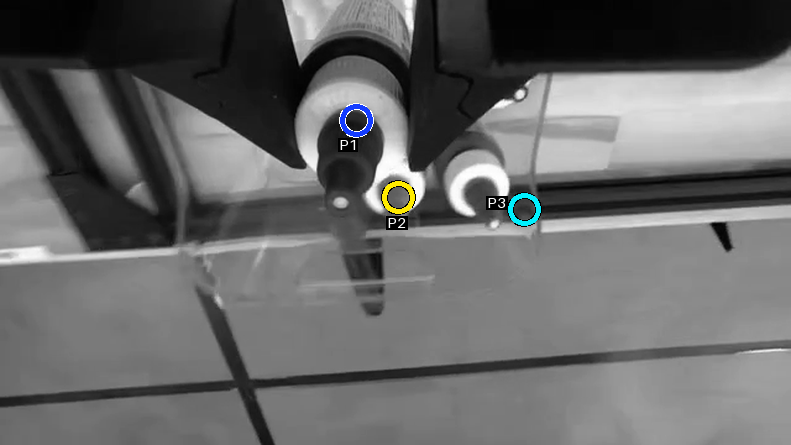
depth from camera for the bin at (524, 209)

About 11.6 inches

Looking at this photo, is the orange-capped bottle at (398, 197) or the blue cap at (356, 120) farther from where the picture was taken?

The orange-capped bottle

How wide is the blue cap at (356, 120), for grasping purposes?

About 0.5 inches

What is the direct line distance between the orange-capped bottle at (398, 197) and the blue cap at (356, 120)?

About 3.2 inches

